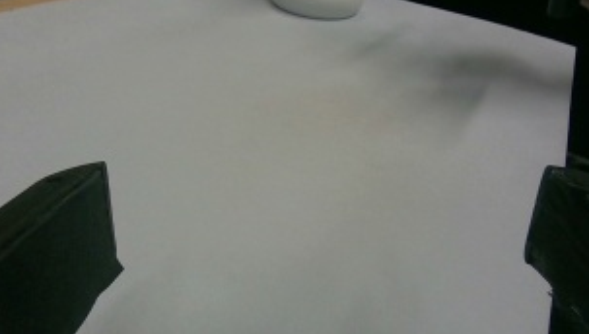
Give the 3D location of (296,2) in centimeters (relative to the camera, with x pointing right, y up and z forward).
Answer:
(0.2, 19.0, 48.7)

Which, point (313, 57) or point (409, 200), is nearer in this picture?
point (409, 200)

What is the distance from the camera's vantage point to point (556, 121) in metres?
0.357

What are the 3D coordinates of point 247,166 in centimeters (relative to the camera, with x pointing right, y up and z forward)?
(-2.9, 0.1, 26.0)

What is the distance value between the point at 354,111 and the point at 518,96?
0.167 metres

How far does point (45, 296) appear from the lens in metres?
0.068

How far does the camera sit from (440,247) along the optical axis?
225 mm

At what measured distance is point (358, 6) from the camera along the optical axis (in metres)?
0.510

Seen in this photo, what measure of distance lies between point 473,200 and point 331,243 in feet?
0.332

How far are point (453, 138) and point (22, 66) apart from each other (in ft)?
1.105

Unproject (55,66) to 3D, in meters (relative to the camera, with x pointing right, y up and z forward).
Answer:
(-0.191, 0.080, 0.328)

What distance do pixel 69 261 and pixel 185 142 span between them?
0.202 metres

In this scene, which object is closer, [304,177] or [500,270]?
[500,270]

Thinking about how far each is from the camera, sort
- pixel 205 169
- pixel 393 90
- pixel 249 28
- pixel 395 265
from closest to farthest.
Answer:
1. pixel 395 265
2. pixel 205 169
3. pixel 393 90
4. pixel 249 28

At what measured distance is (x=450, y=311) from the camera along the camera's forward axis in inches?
7.66

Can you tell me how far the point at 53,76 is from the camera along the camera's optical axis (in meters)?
0.317

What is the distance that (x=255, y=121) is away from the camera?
302 millimetres

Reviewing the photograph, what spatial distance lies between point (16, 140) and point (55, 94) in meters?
0.060

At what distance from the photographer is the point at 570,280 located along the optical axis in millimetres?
78

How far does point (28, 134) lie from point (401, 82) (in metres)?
0.295

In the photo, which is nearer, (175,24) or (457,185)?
(457,185)

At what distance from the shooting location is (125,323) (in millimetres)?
169

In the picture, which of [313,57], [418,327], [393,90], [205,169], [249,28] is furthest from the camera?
[249,28]
